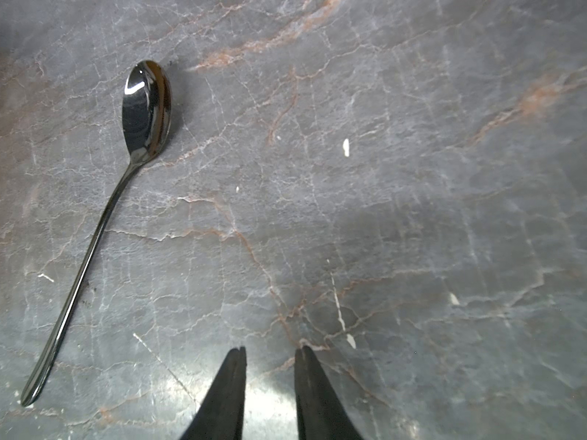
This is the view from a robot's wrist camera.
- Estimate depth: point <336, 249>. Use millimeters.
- 128 mm
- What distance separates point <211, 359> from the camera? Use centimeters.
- 13.0 cm
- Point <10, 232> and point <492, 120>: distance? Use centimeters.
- 30.4 cm
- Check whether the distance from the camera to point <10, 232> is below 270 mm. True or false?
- True
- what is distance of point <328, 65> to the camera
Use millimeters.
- 140 mm
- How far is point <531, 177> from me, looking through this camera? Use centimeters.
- 12.0 cm
